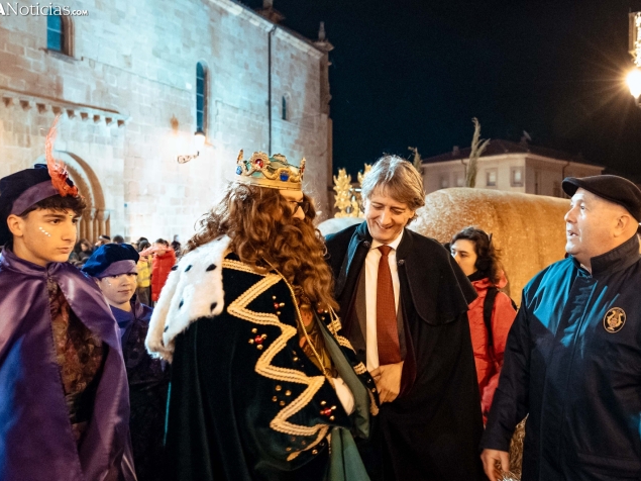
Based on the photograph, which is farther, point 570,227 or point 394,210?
point 394,210

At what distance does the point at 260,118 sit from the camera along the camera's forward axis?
73.5 ft

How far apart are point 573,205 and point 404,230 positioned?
34.2 inches

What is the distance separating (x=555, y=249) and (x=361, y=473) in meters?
5.32

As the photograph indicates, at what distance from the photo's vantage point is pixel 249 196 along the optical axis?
2.35 m

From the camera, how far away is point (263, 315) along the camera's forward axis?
83.9 inches

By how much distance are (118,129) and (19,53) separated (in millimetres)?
3003

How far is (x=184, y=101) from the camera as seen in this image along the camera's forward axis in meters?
18.0

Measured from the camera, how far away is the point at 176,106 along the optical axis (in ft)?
57.9

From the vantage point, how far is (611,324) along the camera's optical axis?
7.17 ft

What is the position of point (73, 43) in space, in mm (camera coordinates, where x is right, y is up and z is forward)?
(-6385, 5068, 14007)

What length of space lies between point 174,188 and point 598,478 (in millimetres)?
16777

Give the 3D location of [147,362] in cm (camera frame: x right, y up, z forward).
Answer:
(-97, -69, 307)

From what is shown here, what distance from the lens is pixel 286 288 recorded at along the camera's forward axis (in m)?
2.25

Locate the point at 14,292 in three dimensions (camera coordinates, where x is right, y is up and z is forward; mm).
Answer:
(-1252, -213, 2217)

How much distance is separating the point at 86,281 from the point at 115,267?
2.75 ft

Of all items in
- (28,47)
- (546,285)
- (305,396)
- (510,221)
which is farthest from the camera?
(28,47)

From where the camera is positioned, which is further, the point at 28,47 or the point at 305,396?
the point at 28,47

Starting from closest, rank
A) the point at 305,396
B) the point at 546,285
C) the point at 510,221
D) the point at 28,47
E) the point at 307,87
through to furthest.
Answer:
the point at 305,396
the point at 546,285
the point at 510,221
the point at 28,47
the point at 307,87

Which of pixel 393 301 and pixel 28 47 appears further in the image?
pixel 28 47

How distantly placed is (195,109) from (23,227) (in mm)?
17164

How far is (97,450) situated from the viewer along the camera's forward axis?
2.27 m

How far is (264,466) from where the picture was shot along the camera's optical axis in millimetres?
2162
